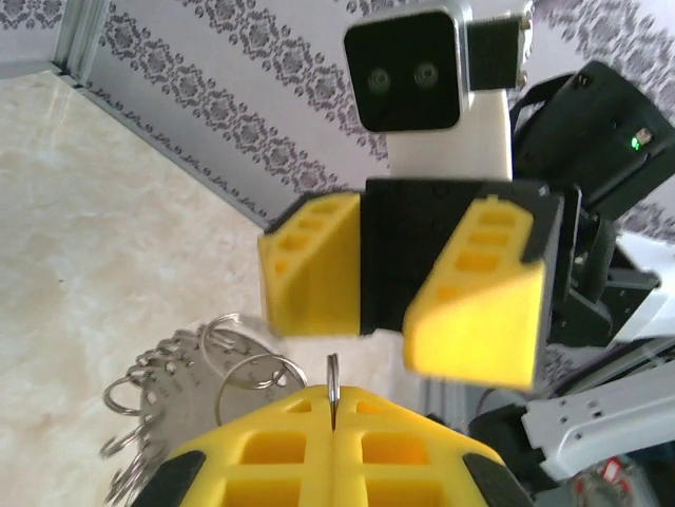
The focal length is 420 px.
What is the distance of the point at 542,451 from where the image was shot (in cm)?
39.4

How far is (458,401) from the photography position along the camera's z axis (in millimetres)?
644

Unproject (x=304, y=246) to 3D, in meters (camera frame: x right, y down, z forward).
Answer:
(-0.008, -0.003, 0.135)

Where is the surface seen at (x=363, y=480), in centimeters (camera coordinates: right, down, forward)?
(0.5, 3.1, 5.8)

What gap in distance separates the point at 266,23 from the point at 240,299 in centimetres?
38.9

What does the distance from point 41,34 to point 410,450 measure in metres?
0.77

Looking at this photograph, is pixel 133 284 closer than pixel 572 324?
No

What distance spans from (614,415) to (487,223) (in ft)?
1.19

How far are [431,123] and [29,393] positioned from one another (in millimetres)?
357

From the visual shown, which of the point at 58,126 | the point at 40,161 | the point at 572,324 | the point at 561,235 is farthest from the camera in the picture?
the point at 58,126

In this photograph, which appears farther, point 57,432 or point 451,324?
point 57,432

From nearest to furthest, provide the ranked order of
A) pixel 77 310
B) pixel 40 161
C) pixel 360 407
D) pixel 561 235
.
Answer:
pixel 360 407 → pixel 561 235 → pixel 77 310 → pixel 40 161

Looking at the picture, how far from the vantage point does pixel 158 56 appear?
2.101ft

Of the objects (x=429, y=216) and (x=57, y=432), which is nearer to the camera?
(x=429, y=216)

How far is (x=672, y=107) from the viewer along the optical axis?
52.3 centimetres

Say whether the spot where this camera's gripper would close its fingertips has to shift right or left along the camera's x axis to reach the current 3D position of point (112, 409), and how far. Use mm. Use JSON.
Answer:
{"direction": "left", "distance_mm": 186}

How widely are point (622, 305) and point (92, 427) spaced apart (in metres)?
0.39

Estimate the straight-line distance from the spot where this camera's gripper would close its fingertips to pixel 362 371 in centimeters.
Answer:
48.6

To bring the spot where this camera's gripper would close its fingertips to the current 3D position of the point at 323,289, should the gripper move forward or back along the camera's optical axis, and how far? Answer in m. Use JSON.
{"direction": "forward", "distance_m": 0.045}

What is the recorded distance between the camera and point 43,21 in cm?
58.4

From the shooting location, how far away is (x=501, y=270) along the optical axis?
102 millimetres

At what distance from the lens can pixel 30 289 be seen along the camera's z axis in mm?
375

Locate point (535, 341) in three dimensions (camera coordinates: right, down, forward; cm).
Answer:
(5.1, 2.1, 10.3)

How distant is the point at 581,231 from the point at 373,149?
0.44 meters

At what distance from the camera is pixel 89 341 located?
376 mm

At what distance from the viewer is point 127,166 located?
0.56 metres

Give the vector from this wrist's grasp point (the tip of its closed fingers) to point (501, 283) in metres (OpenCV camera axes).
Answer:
(0.040, -0.028, 0.004)
